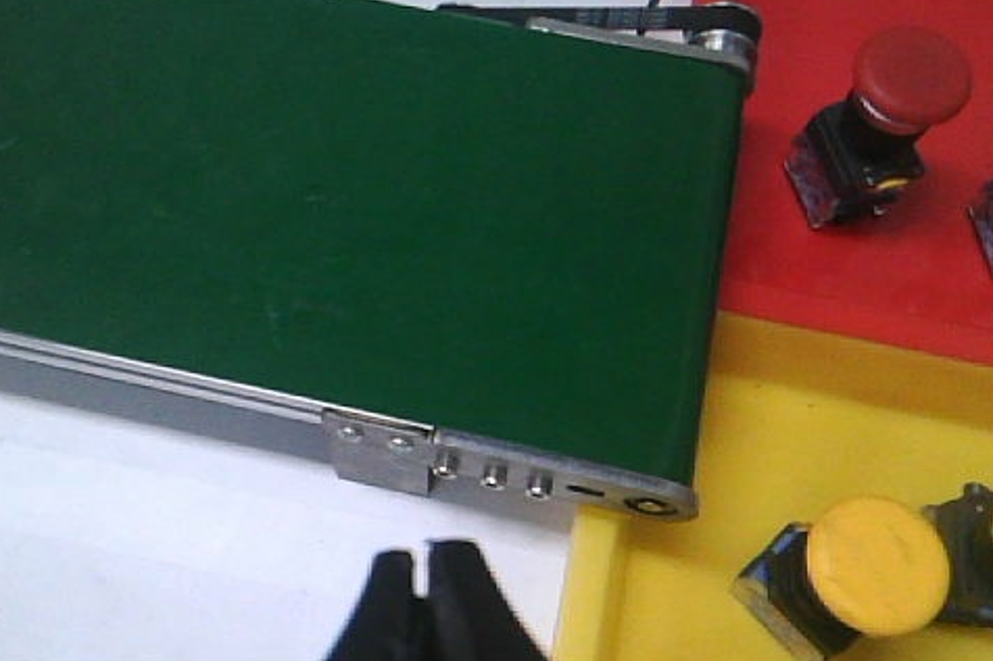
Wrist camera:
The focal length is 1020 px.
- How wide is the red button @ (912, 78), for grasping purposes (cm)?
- 3.6 cm
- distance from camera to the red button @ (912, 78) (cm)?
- 33.9 cm
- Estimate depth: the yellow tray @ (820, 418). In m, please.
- 0.374 m
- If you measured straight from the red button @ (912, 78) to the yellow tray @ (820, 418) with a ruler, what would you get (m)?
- 0.120 m
